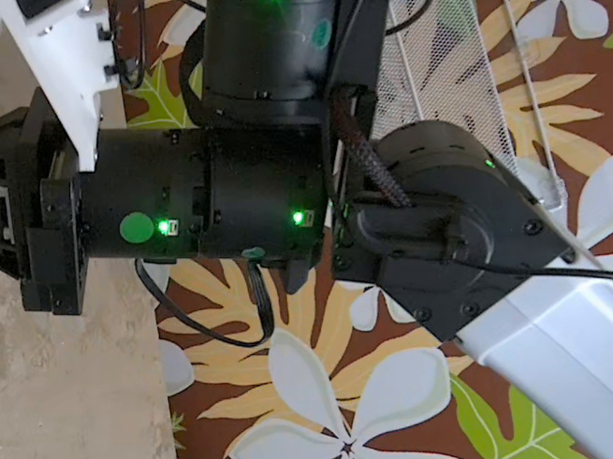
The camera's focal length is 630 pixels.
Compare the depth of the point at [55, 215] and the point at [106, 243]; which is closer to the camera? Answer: point at [55, 215]
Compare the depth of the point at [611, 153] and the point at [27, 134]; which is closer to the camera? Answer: point at [27, 134]
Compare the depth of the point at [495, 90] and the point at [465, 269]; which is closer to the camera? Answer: point at [465, 269]
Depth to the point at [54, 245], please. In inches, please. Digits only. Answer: 9.7
